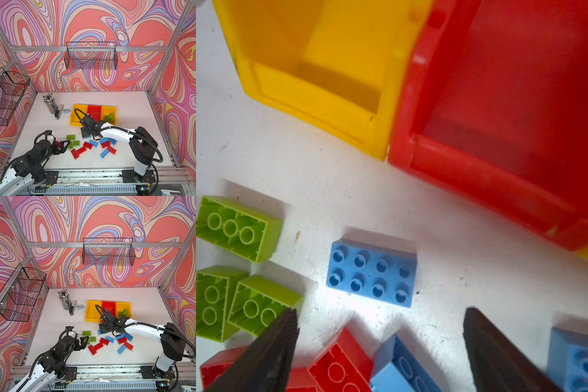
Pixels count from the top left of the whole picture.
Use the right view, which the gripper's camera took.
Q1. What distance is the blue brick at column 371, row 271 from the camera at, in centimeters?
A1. 15.8

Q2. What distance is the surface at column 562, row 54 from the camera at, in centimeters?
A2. 16.1

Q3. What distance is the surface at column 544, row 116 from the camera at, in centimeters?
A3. 16.1

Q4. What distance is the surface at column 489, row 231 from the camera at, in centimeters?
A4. 16.7

